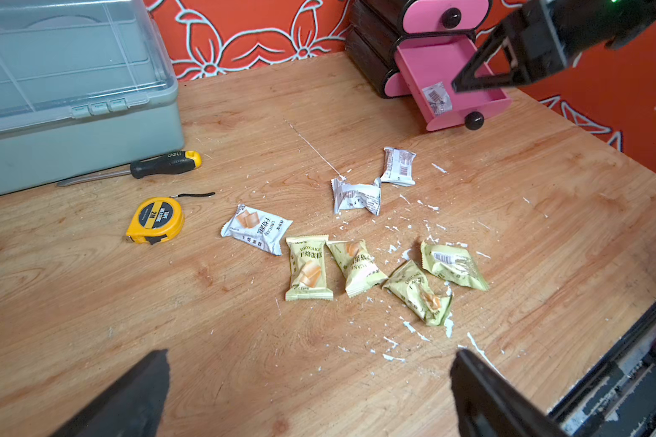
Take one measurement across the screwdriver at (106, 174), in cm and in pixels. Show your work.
Actual size ≈ 20.4 cm
Edge pixels: (55, 184), (201, 158)
Apparent size = √((201 - 55)² + (184 - 158)²) = 148 px
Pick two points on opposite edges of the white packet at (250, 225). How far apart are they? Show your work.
Actual size ≈ 7.4 cm
Edge pixels: (230, 219), (282, 237)
Apparent size = √((282 - 230)² + (237 - 219)²) = 55 px
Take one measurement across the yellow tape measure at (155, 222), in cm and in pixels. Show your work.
Actual size ≈ 5.9 cm
Edge pixels: (155, 197), (155, 243)
Apparent size = 243 - 197 = 46 px
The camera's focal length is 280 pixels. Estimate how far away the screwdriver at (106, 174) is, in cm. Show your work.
Distance = focal length × actual size / apparent size = 280 × 20.4 / 148 = 38.6 cm
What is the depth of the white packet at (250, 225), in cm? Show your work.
Distance = focal length × actual size / apparent size = 280 × 7.4 / 55 = 37.7 cm
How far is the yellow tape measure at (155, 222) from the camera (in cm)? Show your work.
Distance = focal length × actual size / apparent size = 280 × 5.9 / 46 = 35.9 cm
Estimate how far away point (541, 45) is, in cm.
25.6
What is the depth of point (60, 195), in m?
0.39
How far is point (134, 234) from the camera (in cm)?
34.6
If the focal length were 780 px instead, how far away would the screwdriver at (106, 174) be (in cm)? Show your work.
Distance = focal length × actual size / apparent size = 780 × 20.4 / 148 = 107.5 cm
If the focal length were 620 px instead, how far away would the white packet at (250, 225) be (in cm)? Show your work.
Distance = focal length × actual size / apparent size = 620 × 7.4 / 55 = 83.4 cm
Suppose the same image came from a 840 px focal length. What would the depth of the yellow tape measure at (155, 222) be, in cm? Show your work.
Distance = focal length × actual size / apparent size = 840 × 5.9 / 46 = 107.7 cm
